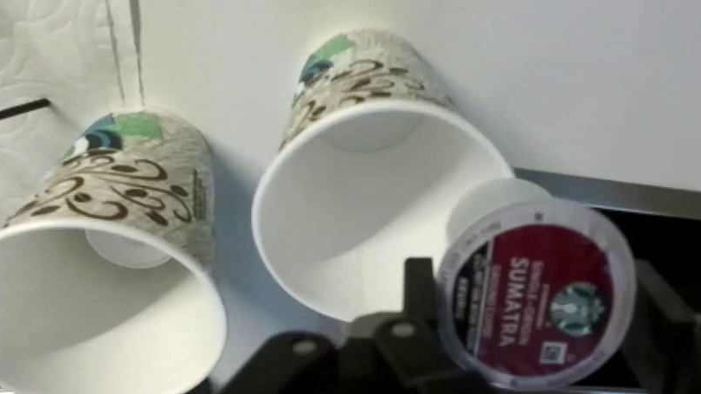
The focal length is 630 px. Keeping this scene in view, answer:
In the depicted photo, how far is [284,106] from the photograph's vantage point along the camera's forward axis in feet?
1.014

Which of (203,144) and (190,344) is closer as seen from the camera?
(190,344)

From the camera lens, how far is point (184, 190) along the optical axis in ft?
0.843

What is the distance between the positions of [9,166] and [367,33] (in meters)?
0.179

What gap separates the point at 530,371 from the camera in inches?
5.79

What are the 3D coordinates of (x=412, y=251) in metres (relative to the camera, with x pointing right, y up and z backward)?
(0.026, -0.023, -0.259)

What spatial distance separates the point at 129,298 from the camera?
28.1cm

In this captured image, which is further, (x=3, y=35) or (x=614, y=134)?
(x=614, y=134)

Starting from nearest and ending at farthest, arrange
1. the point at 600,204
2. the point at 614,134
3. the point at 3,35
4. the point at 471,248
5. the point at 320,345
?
the point at 320,345
the point at 471,248
the point at 3,35
the point at 614,134
the point at 600,204

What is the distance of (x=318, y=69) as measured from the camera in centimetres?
25.4

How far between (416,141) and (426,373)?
0.203 meters

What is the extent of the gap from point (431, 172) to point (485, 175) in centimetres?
5.4

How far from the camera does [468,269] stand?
0.141 m

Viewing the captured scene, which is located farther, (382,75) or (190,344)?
(190,344)

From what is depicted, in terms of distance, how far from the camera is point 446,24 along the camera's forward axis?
11.53 inches

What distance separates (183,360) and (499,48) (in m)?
0.198

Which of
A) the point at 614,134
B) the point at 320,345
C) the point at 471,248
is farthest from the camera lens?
the point at 614,134

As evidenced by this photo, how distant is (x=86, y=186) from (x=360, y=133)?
129mm

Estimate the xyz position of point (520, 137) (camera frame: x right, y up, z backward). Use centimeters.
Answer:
(8.9, 3.1, -32.8)

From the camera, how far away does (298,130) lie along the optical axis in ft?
0.664

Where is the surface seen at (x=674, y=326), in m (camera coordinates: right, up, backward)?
(0.066, -0.026, -0.124)

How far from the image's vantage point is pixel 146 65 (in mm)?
295

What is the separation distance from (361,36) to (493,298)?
16.2 centimetres
